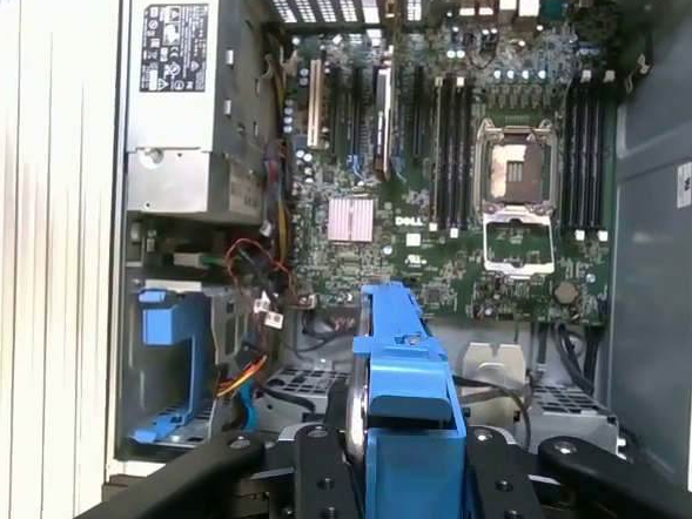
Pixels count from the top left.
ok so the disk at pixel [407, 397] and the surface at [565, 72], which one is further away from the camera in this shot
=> the surface at [565, 72]
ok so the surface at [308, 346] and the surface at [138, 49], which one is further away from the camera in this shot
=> the surface at [308, 346]
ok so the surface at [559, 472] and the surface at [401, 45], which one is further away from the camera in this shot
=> the surface at [401, 45]
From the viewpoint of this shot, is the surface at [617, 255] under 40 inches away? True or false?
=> true
